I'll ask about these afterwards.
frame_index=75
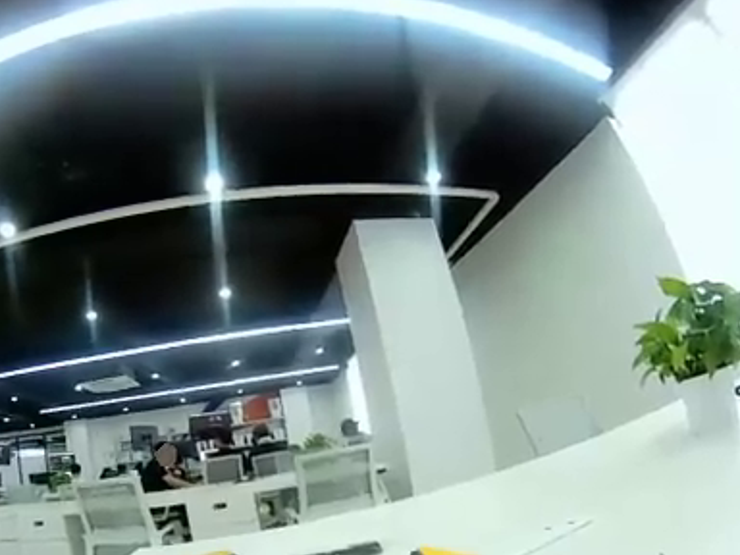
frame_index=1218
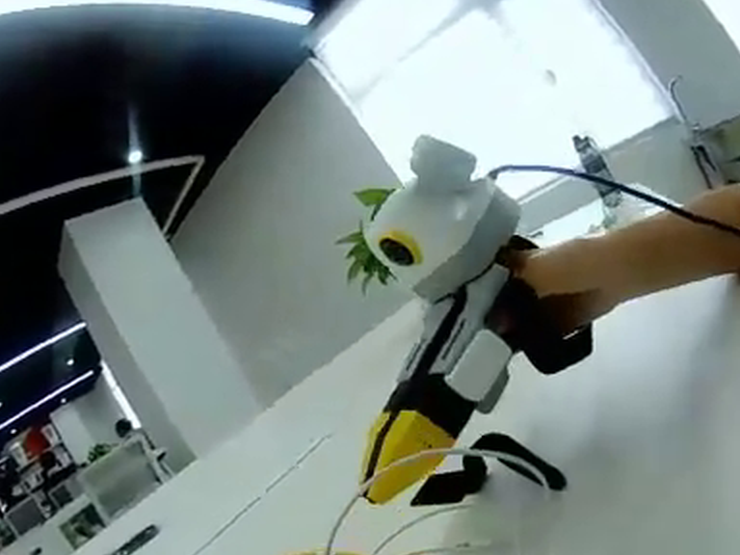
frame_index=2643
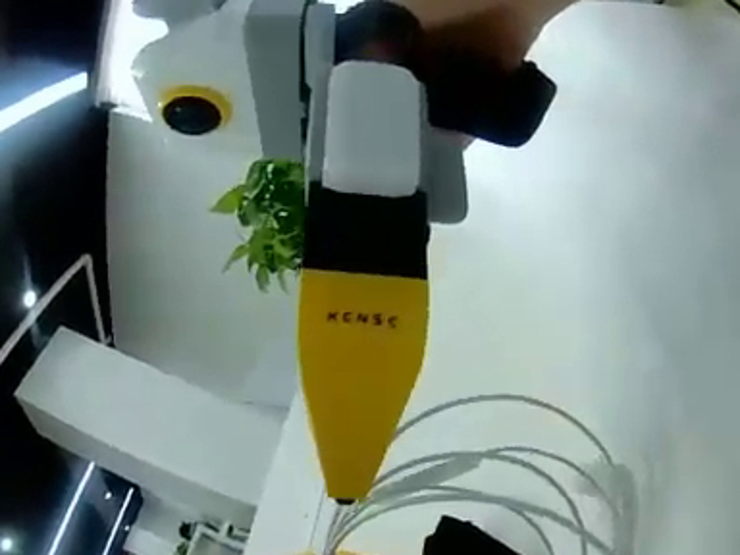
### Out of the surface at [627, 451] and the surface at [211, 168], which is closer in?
The surface at [627, 451].

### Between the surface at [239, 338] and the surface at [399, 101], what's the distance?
10.9 ft.

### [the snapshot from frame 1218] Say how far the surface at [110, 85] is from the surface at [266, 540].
8.9 ft.

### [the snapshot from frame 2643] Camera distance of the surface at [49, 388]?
7.2 ft.

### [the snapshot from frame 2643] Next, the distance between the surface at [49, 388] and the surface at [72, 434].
1.3 ft.

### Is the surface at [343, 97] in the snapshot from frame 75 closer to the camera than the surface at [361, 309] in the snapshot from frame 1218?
Yep.

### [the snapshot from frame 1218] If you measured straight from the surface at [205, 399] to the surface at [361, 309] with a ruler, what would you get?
4.3 ft.

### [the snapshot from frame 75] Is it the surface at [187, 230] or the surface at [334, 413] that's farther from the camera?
The surface at [334, 413].

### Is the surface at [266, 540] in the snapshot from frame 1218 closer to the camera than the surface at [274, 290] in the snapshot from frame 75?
Yep.

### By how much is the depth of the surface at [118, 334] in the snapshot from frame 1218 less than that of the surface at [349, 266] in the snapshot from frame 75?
3.2 ft.

